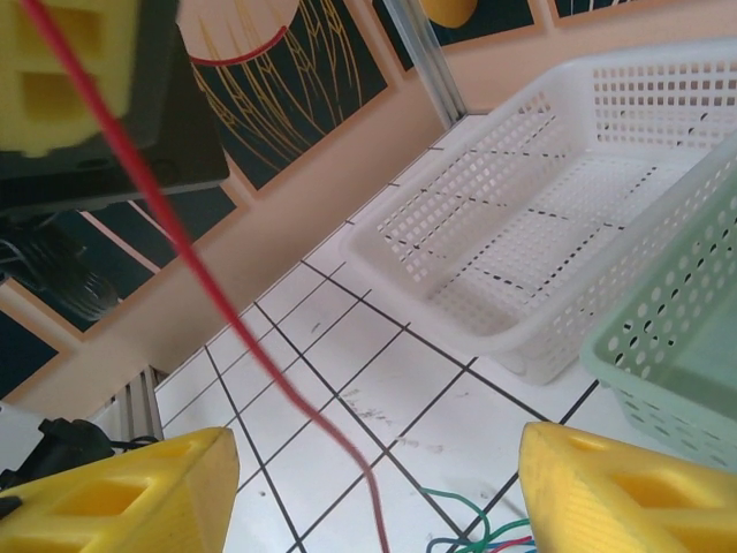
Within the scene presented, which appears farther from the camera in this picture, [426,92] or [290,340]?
[426,92]

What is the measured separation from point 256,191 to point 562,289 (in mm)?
594

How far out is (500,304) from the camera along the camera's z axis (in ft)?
1.430

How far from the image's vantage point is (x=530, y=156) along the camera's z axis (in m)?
0.523

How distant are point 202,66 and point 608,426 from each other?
0.691 metres

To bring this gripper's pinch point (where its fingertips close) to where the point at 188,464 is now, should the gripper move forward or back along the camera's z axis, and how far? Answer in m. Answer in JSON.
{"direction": "back", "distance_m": 0.020}

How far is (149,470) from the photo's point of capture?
72mm

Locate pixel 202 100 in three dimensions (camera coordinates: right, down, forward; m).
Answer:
(-0.043, -0.046, 0.116)

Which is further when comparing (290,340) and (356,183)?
(356,183)

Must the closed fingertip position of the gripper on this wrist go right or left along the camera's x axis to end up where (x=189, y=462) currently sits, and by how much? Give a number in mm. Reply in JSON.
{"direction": "left", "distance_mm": 31}

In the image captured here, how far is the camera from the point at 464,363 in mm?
411

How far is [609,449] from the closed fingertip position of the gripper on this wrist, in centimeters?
4.3

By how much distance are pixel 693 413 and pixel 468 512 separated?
16.6 cm

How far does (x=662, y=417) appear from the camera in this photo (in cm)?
25.1

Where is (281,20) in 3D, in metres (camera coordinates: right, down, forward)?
(-0.136, -0.409, 0.706)

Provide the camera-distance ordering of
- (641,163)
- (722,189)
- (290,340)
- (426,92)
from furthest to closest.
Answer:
1. (426,92)
2. (290,340)
3. (641,163)
4. (722,189)

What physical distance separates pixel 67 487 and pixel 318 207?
76.8 cm

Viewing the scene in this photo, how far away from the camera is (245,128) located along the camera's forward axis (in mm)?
725

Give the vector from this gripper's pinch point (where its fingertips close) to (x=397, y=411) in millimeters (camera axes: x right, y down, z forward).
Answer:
(25, 83, 317)

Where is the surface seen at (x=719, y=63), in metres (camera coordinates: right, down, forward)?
(0.294, -0.182, 0.378)

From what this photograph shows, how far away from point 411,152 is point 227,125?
34.9 centimetres

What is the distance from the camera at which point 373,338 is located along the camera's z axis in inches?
19.82

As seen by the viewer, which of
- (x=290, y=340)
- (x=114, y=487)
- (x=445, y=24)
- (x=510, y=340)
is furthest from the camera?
(x=445, y=24)

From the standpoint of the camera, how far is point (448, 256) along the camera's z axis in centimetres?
51.0

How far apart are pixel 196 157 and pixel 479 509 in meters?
0.296

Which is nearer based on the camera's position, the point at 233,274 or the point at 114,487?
the point at 114,487

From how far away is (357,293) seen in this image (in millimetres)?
585
